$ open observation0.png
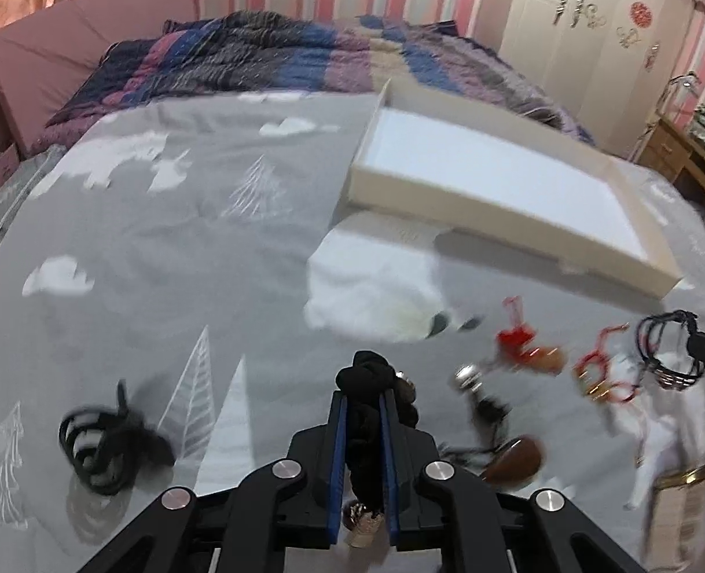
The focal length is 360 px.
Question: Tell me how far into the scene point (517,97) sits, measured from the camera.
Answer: 114.5 cm

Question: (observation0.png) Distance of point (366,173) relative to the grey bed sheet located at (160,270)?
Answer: 15.3 cm

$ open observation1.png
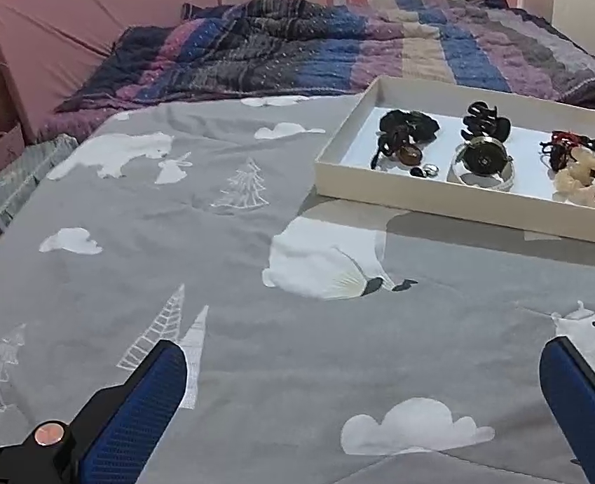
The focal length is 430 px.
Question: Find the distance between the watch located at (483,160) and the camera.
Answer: 37.2 cm

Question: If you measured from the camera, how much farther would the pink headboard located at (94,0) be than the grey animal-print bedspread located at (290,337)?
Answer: 130.3 cm

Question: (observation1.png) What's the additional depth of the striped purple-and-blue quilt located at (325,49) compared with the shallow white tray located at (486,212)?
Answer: 119.6 cm

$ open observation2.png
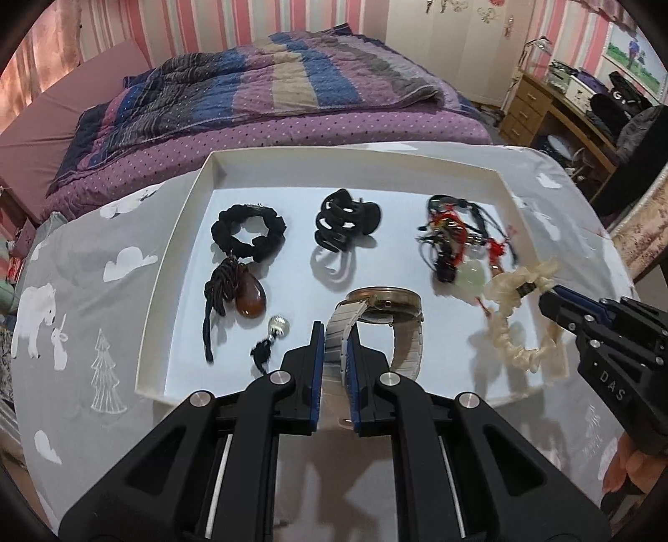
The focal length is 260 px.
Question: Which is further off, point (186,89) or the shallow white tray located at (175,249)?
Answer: point (186,89)

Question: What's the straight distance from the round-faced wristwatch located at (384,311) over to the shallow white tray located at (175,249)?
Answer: 16.9 cm

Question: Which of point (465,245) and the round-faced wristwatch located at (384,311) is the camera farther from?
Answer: point (465,245)

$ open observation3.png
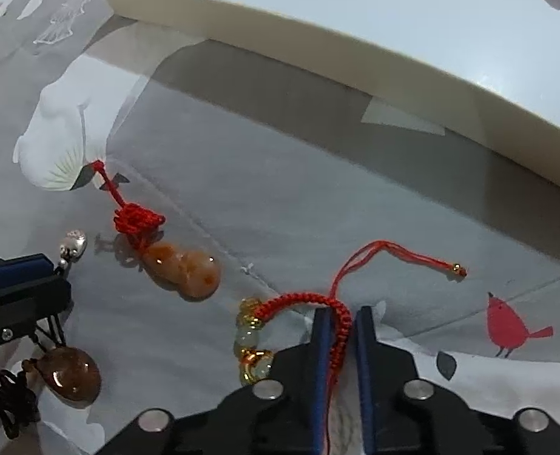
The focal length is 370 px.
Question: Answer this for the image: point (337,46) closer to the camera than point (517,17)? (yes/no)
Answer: yes

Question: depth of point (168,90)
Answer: 17.4 cm

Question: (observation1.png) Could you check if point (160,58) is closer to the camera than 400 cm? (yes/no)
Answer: yes

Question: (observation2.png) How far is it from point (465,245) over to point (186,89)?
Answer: 145.4 cm

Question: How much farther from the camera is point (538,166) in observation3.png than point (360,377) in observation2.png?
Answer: 4.2 cm

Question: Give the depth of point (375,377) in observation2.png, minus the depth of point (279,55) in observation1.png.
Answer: -143.7 cm

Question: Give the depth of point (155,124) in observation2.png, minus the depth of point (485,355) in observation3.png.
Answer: 63.6 cm

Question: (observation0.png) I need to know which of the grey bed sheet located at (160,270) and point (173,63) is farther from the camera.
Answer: point (173,63)

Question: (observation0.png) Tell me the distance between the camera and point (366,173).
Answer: 24.3 cm

